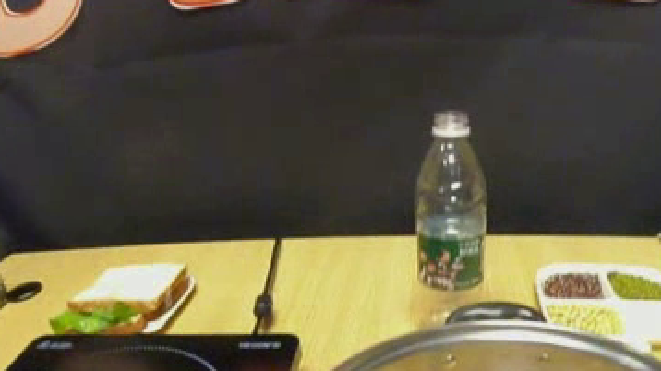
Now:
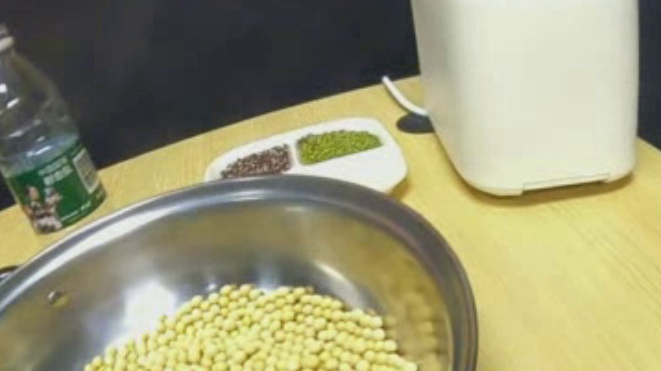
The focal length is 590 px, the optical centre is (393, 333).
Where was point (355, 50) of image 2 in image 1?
[646, 199]
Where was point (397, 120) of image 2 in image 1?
out of view
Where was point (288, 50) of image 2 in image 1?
[597, 184]
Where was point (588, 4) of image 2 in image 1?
out of view
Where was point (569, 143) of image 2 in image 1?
out of view
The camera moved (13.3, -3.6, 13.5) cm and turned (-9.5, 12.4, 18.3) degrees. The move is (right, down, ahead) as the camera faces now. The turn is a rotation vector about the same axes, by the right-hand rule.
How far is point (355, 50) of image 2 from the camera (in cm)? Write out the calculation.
Match in image 1: (646, 199)
Lens distortion: too large to triangulate
Depth ≈ 62.6 cm
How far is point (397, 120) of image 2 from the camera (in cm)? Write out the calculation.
Match in image 1: out of view, so can't triangulate
Depth ≈ 50.5 cm
